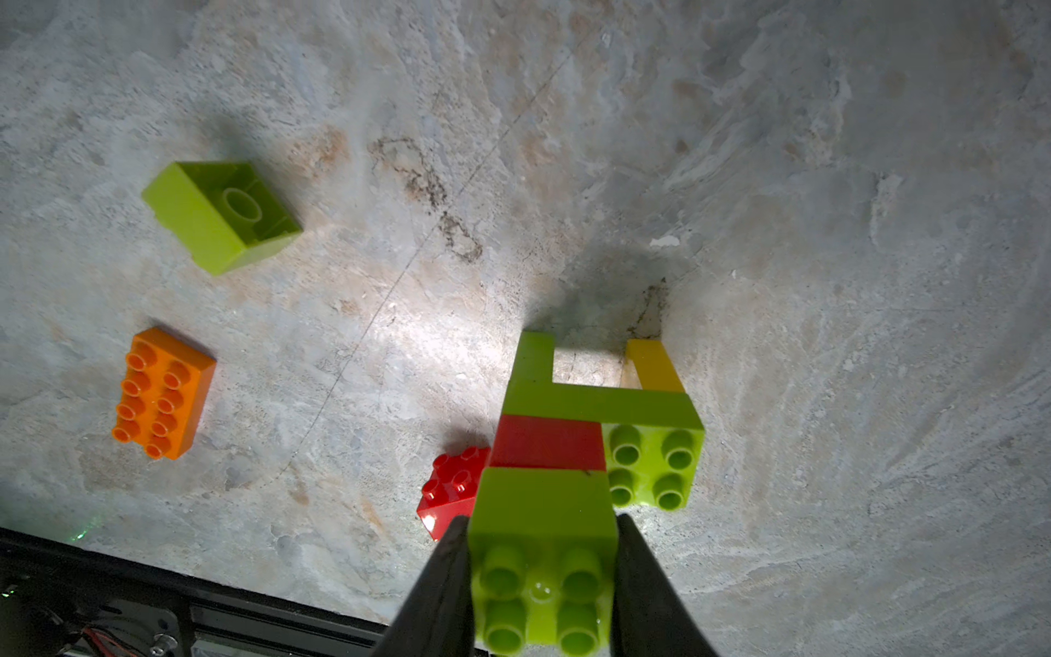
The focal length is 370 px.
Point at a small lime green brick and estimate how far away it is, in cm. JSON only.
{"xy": [213, 201], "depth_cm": 12.6}
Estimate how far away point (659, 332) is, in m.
0.167
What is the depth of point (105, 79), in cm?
13.7
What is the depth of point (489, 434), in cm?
19.1
